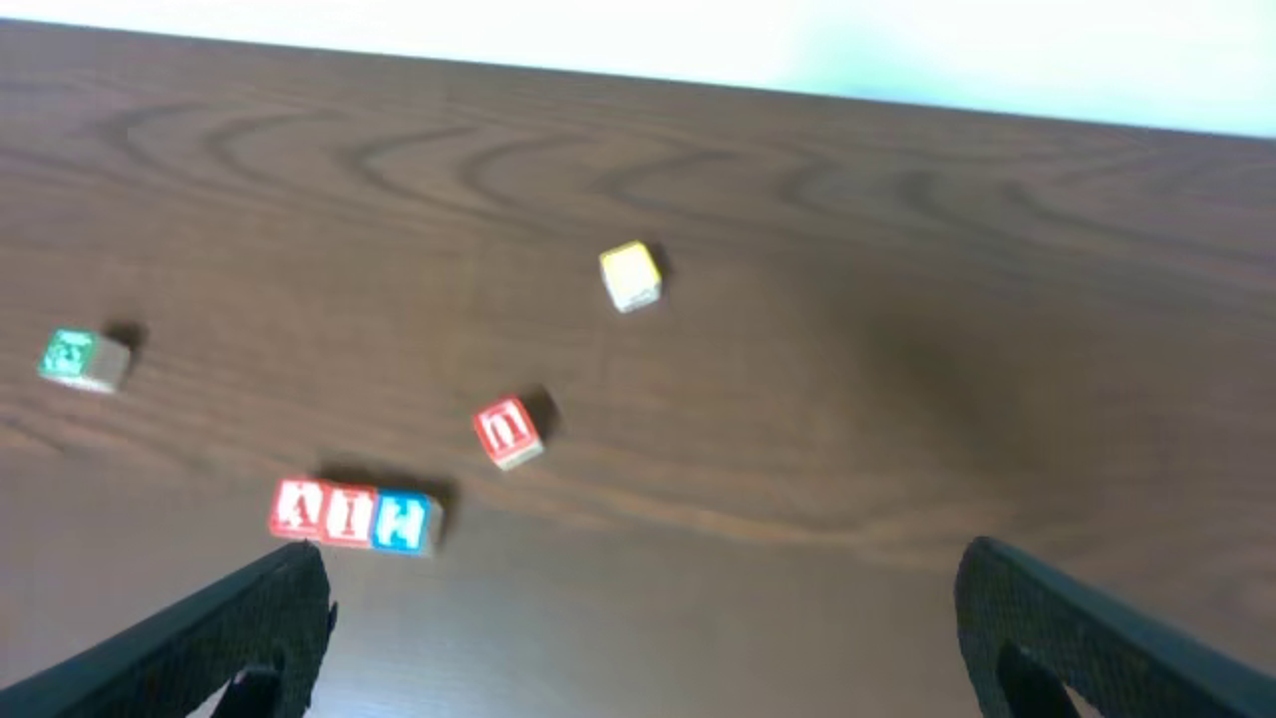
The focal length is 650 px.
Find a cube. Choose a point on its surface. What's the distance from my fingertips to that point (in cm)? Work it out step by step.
Where the fingertips would meet: at (630, 593), depth: about 9.5 cm
Cube: at (86, 359), depth: about 40.8 cm
Forward = object depth - fingertip depth = 40.8 - 9.5 = 31.3 cm
Right of the fingertips: about -34.7 cm
Down from the fingertips: about -3.2 cm
Straight-line distance = sqrt(forward^2 + right^2 + down^2) = sqrt(31.3^2 + (-34.7)^2 + (-3.2)^2) = 46.8 cm
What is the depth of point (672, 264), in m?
0.46
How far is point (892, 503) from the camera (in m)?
0.41
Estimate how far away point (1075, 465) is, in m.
0.41
